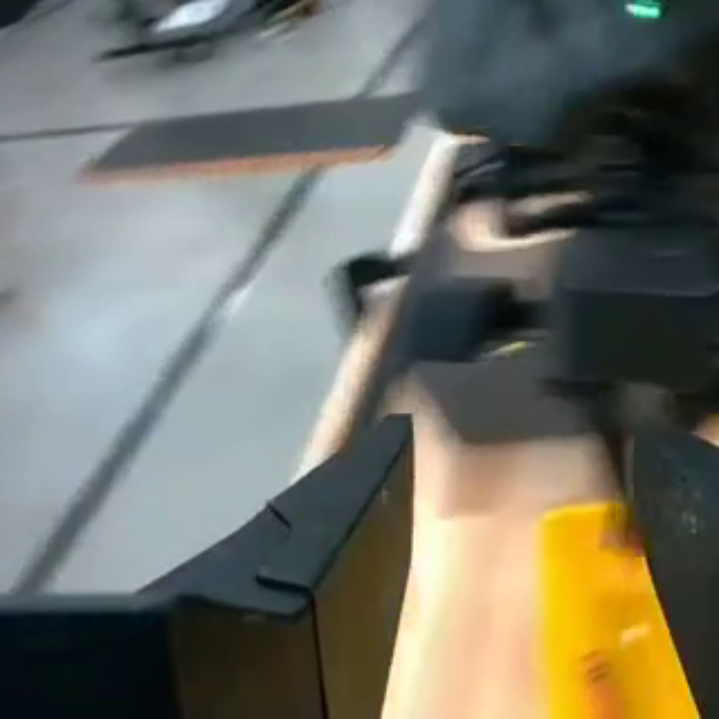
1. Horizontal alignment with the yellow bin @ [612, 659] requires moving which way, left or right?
Pretty sure it's right.
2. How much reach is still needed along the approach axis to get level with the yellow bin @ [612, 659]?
Approx. 16.8 cm.
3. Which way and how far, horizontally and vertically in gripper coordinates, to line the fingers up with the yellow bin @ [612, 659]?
Move the gripper 6.0 cm to the right and 20.8 cm down.
